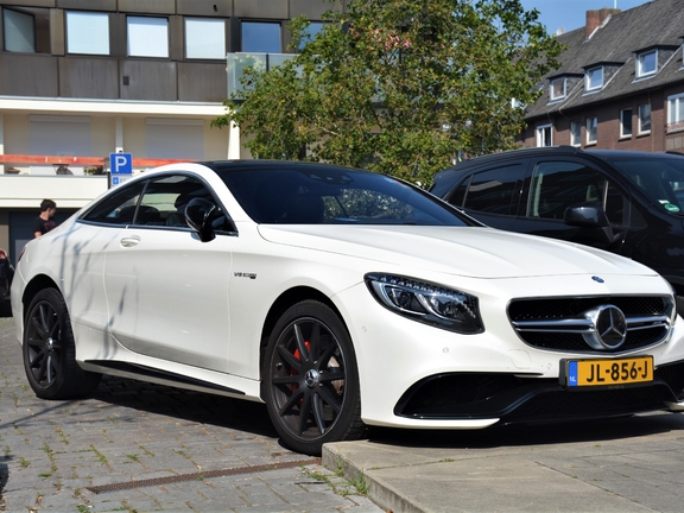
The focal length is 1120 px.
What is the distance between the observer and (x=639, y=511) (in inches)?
164

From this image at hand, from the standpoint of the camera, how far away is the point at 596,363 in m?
5.34

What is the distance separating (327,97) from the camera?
79.6ft

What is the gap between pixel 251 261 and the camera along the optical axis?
19.9ft

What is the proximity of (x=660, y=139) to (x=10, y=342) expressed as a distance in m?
44.6

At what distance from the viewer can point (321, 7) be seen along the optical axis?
35070 millimetres

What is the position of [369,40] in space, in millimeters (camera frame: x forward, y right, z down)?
(23402, 586, -4522)

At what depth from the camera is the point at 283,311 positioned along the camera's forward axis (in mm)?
5925

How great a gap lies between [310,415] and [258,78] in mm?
24014

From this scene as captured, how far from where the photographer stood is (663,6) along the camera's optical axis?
6130cm

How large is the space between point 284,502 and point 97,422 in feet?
8.51

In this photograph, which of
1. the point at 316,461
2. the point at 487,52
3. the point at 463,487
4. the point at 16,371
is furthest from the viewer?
the point at 487,52

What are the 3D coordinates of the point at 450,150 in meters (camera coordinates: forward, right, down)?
(22.96, 2.24, -2.19)

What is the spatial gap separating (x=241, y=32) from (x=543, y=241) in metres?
29.7

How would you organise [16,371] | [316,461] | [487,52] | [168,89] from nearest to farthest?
[316,461] → [16,371] → [487,52] → [168,89]

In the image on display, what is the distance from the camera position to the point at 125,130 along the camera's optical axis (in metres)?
35.3

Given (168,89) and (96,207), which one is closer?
(96,207)

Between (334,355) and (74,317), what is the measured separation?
9.10 feet

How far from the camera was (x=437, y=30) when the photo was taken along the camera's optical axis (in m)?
24.3

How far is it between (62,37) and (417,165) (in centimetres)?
1544

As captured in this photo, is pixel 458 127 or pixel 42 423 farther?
pixel 458 127

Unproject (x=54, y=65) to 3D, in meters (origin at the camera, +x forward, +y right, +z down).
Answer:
(33.80, -8.70, -5.76)
